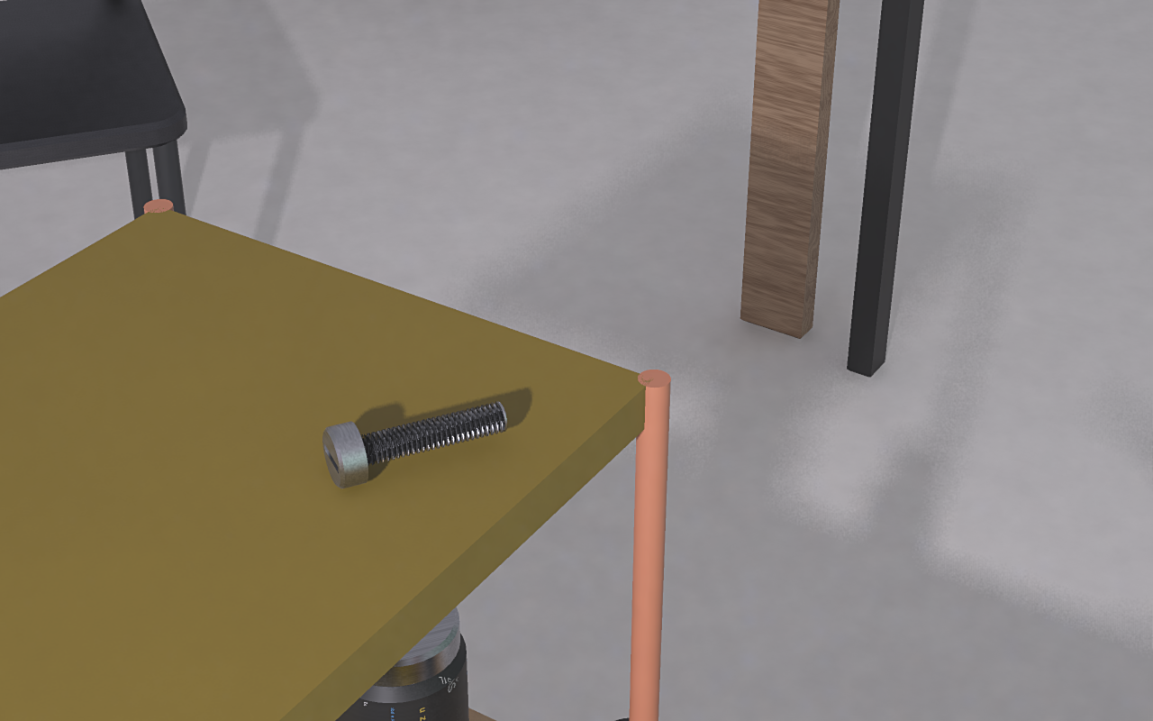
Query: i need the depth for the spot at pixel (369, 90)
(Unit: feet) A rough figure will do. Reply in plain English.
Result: The depth is 11 ft.
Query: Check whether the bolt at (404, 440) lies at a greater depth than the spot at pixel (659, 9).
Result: no
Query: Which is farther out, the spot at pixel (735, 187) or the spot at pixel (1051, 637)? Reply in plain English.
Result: Probably the spot at pixel (735, 187).
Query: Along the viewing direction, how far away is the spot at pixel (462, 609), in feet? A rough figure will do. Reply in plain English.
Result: Looks like 7 ft.
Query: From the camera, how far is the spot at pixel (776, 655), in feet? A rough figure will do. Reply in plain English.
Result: The camera is 7 ft from the spot at pixel (776, 655).
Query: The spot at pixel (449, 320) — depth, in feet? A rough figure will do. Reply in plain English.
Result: The camera is 2 ft from the spot at pixel (449, 320).
